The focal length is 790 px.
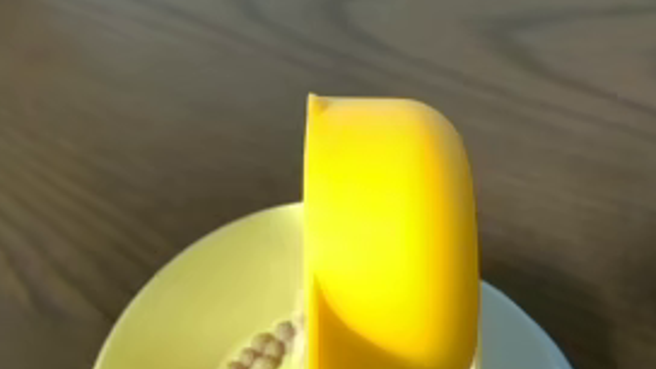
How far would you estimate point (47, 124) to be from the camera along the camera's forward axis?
49.7 centimetres

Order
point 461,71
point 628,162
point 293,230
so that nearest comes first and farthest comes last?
point 293,230, point 628,162, point 461,71

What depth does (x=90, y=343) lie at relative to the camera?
1.178ft

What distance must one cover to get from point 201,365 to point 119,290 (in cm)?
12.1

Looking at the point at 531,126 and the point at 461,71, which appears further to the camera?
the point at 461,71

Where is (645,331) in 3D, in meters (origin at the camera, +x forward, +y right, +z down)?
(0.281, 0.113, 0.053)

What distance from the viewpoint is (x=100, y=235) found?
40.8 centimetres

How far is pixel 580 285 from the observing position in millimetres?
302

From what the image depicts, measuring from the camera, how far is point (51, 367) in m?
0.357

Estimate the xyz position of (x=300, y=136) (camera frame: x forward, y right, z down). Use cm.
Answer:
(41.1, -1.5, -2.5)

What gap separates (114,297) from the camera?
37.5cm

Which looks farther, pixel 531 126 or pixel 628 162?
pixel 531 126

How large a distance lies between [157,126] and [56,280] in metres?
0.111

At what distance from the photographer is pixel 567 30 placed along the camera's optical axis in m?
0.401

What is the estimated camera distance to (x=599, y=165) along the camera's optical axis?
338 millimetres

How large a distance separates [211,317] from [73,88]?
0.981ft

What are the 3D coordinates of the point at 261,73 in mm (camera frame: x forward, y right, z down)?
(459, -39, -64)

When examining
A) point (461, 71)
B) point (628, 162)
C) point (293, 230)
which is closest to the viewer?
point (293, 230)

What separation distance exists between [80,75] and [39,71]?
4.4 cm

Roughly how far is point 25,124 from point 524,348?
1.236ft

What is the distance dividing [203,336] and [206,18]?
0.301 m

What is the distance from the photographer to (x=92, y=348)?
35.7 cm
